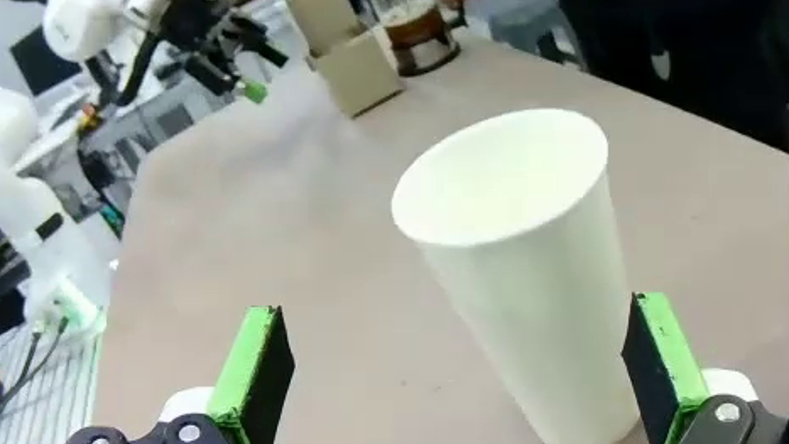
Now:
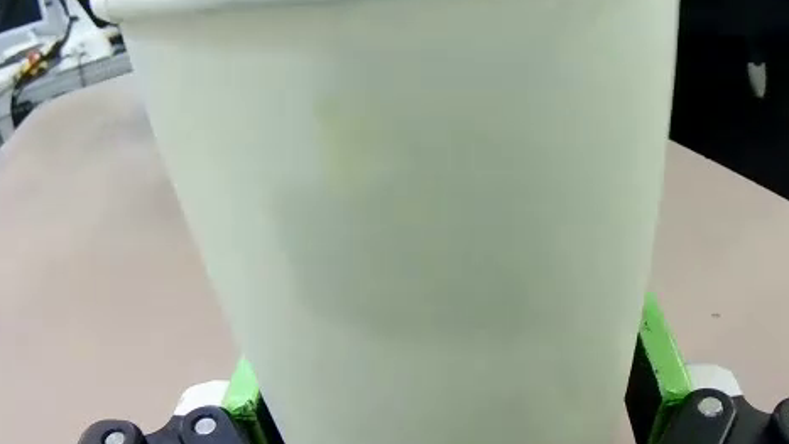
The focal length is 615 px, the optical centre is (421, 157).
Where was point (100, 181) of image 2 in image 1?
[251, 211]
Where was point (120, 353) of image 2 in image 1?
[342, 318]
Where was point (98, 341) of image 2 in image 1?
[321, 316]
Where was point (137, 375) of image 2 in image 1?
[360, 327]
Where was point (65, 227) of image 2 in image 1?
[243, 251]
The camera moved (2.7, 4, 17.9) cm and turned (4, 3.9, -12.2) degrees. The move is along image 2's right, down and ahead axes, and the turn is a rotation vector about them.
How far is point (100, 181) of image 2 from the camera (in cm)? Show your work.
Match in image 1: (251, 211)
Lens distortion: too large to triangulate
Estimated depth ≈ 49.3 cm
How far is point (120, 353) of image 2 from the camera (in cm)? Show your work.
Match in image 1: (342, 318)
Lens distortion: too large to triangulate
Estimated depth ≈ 26.7 cm
